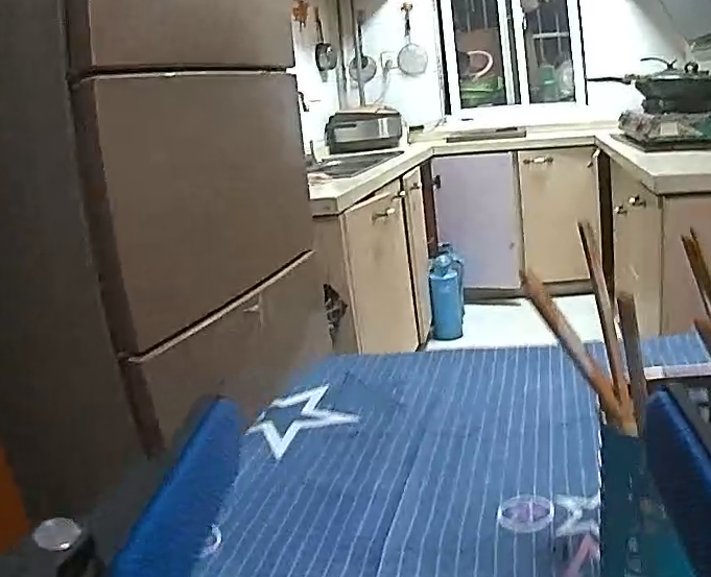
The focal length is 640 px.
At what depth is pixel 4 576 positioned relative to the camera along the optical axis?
7.1cm

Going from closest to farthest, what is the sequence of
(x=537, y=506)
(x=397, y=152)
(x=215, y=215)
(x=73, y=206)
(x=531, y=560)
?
1. (x=531, y=560)
2. (x=537, y=506)
3. (x=73, y=206)
4. (x=215, y=215)
5. (x=397, y=152)

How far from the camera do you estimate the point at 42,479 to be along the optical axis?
91.8cm

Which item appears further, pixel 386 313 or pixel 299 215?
pixel 386 313

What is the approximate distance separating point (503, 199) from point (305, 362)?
1.99 m

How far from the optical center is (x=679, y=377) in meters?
0.33

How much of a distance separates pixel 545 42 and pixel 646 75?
4.353 feet

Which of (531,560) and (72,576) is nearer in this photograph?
(72,576)

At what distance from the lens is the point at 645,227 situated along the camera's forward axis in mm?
1660

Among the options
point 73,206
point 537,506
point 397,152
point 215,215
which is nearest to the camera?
point 537,506

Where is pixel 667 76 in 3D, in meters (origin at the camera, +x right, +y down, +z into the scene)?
(1.058, -0.723, 1.923)

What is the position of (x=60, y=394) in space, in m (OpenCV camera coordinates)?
(-0.430, 0.157, 0.852)

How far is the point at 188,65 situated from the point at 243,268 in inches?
12.92

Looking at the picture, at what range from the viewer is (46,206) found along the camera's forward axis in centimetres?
76.9

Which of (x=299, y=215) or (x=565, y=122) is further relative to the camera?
(x=565, y=122)

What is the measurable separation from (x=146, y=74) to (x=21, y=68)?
0.18 m

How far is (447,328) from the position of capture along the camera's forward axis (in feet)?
9.09

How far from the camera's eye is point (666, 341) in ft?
2.28

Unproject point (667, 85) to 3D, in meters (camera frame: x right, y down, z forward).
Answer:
(1.044, -0.684, 1.904)

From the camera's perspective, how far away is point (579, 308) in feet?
9.29

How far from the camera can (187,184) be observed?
868 millimetres

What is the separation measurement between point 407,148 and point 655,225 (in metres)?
1.55

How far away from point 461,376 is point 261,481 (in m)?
0.27
